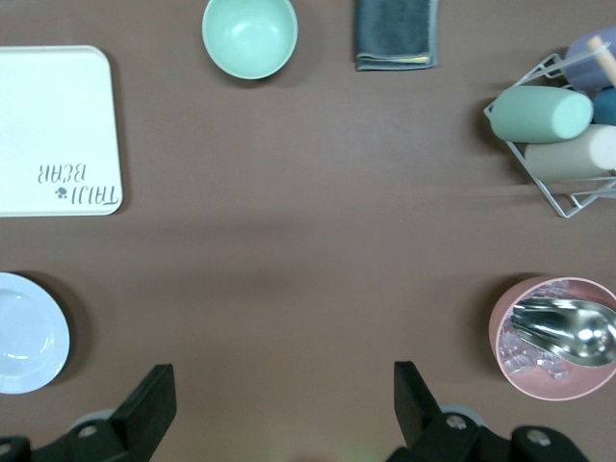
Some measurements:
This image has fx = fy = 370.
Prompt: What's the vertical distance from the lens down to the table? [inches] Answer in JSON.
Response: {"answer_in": 24.3}

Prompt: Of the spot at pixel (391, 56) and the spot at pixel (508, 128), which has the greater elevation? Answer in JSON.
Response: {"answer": "spot at pixel (508, 128)"}

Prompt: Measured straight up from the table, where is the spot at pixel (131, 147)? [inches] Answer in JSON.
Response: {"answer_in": 0.0}

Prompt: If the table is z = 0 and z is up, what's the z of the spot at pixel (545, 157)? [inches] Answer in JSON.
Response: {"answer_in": 3.5}

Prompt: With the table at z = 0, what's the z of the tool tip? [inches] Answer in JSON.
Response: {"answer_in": 18.3}

